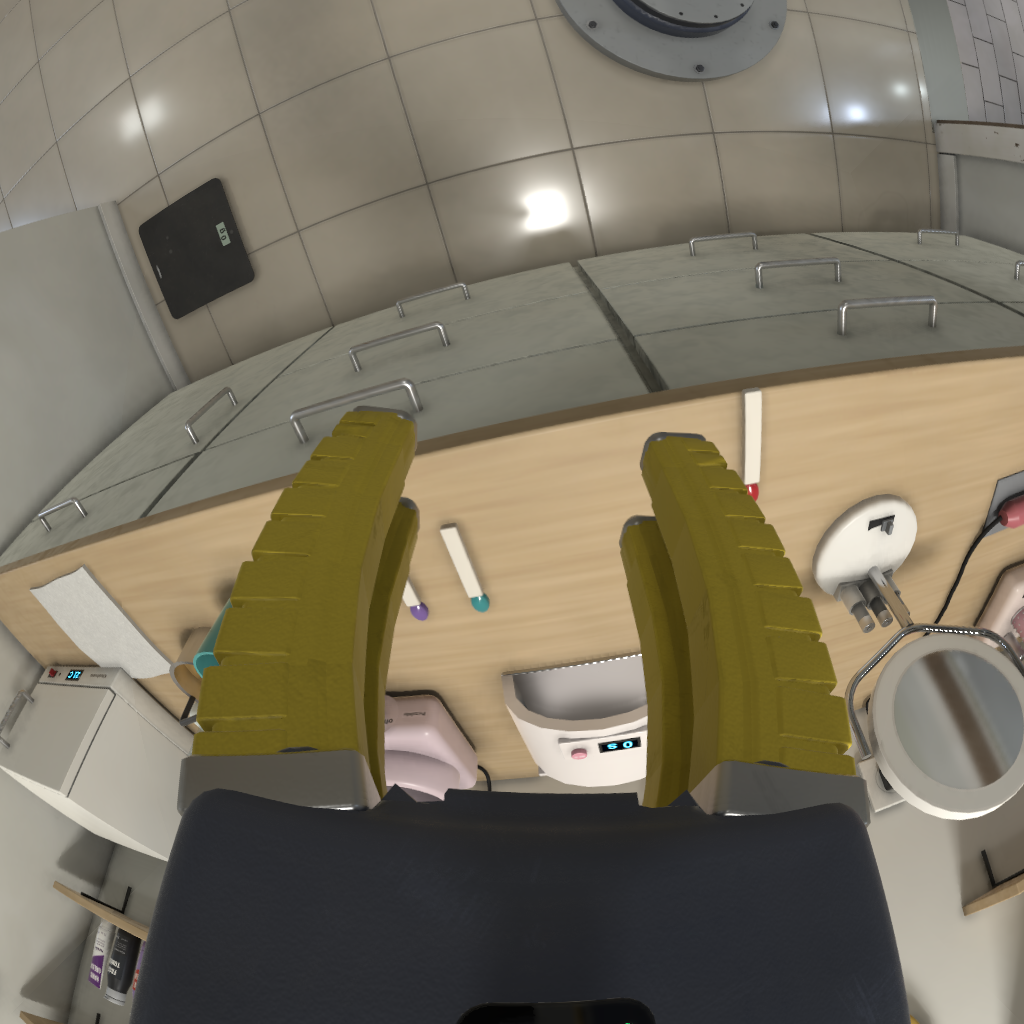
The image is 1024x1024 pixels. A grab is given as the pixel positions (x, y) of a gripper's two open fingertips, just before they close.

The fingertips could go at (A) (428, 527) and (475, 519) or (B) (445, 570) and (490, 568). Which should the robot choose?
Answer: B

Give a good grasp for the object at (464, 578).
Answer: [[447, 571], [487, 565]]

